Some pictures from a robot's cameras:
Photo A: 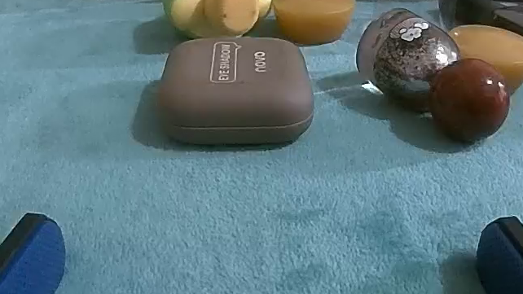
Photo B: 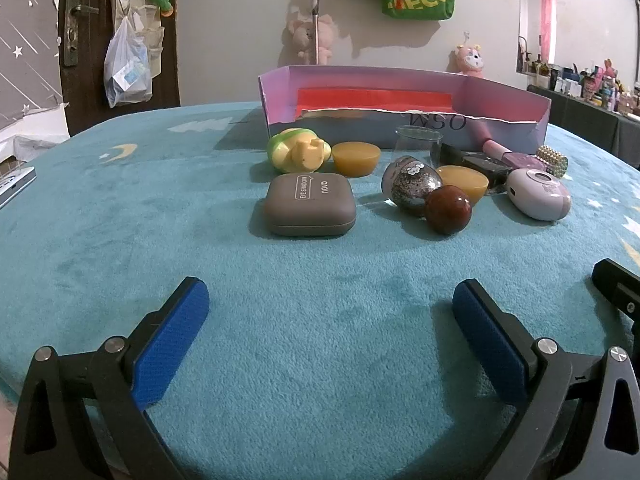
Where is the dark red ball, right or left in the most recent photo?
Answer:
right
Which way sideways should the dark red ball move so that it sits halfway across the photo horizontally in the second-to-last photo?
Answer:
left
